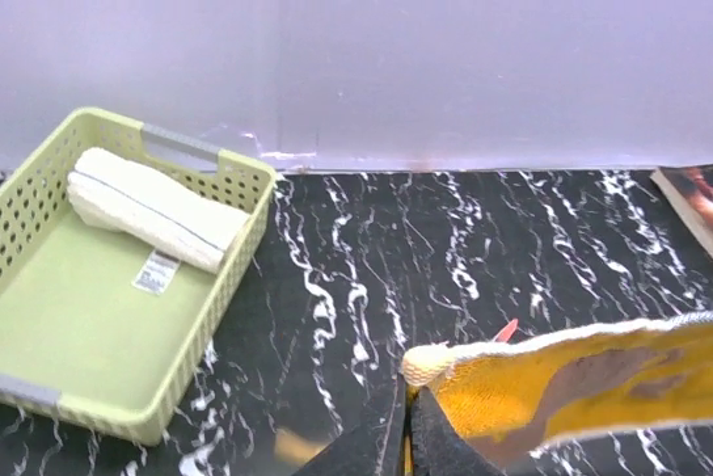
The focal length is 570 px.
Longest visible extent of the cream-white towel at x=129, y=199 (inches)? 6.4 in
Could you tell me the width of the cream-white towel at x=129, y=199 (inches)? 2.6 in
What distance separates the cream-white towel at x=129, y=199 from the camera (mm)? 531 mm
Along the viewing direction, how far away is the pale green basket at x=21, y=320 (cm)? 50.6 cm
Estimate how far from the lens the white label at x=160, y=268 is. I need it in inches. 22.3 in
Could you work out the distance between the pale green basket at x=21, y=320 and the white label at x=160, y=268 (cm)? 12.8 cm
